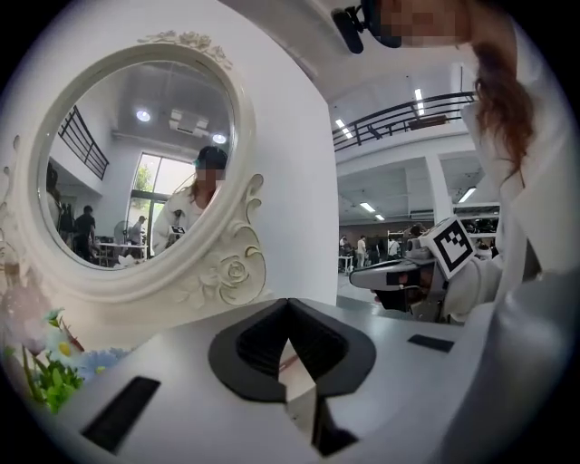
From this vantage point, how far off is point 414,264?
16.1 cm.
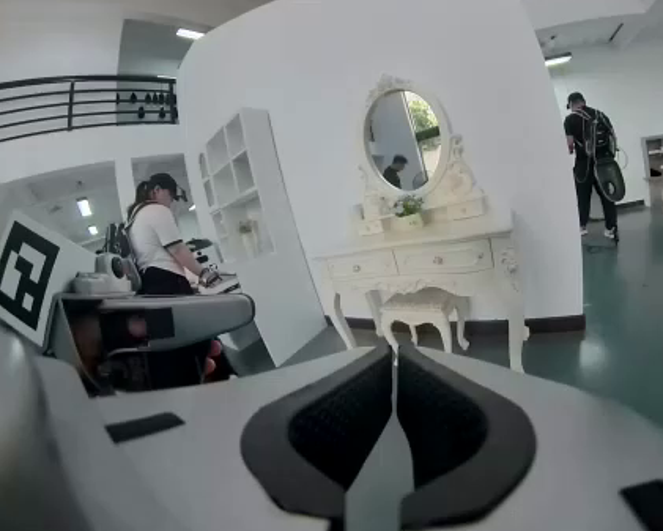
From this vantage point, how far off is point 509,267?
67.2 cm.
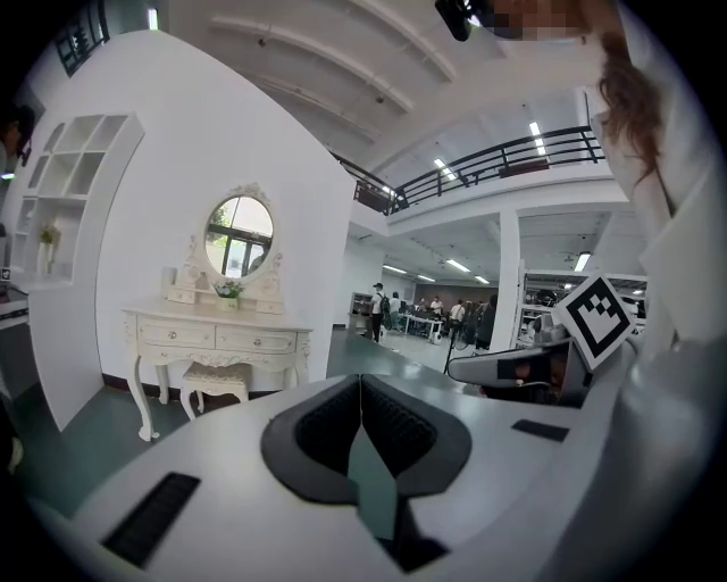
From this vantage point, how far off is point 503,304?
177.8 cm.
